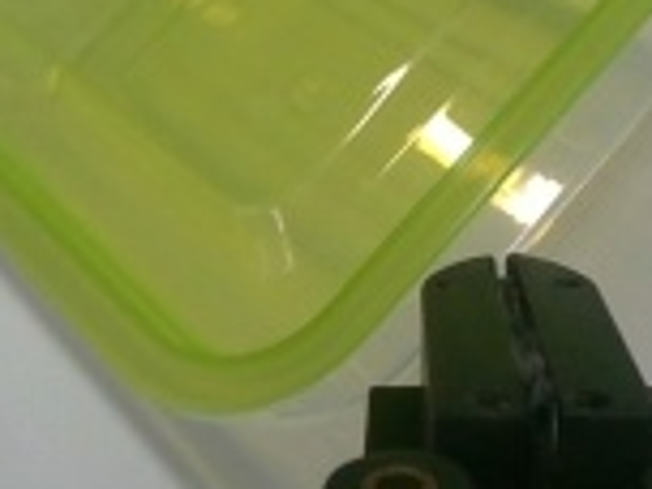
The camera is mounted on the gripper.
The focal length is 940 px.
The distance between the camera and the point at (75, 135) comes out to 0.212 metres.
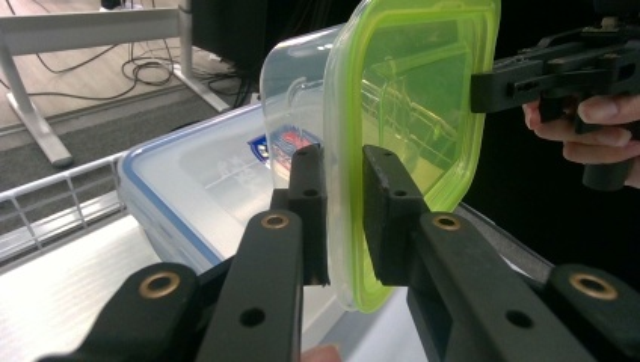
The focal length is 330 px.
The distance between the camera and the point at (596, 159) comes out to 0.236 metres.
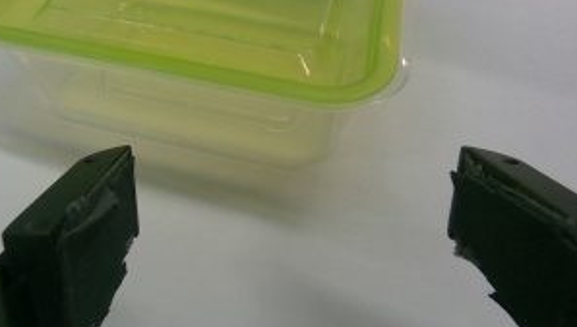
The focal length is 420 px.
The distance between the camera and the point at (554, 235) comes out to 0.070 metres.
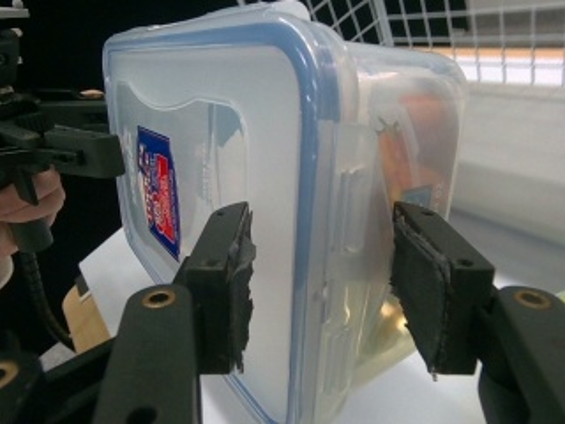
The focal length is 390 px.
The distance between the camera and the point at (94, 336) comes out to 0.427 metres.
